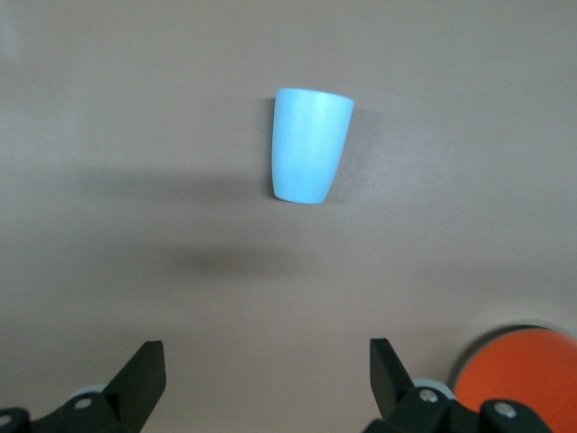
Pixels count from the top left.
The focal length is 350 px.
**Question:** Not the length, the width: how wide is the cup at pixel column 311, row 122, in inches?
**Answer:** roughly 3 in

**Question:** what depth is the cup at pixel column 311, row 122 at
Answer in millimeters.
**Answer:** roughly 315 mm

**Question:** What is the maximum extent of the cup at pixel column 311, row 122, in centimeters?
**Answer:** roughly 11 cm

